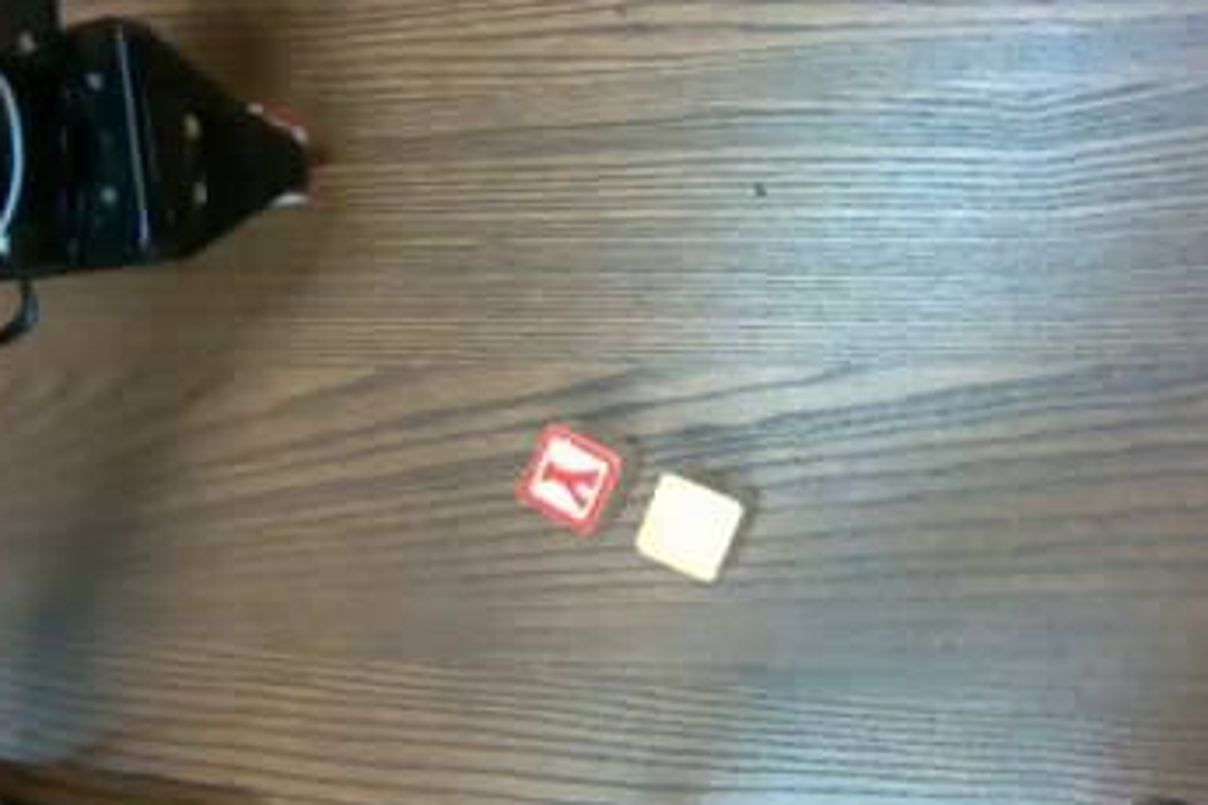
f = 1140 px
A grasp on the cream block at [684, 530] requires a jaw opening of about three centimetres.
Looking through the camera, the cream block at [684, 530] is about thirty-nine centimetres away.
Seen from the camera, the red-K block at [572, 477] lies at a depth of forty-one centimetres.
